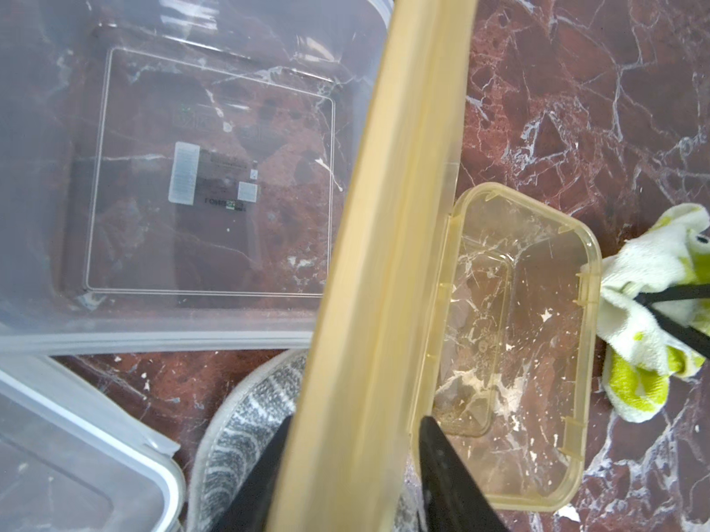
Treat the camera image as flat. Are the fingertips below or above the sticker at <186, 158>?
below
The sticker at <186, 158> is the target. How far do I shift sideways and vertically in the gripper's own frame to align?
107 mm left, then 60 mm up
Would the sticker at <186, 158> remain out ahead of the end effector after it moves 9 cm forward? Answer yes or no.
yes
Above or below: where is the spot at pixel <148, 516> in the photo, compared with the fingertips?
below
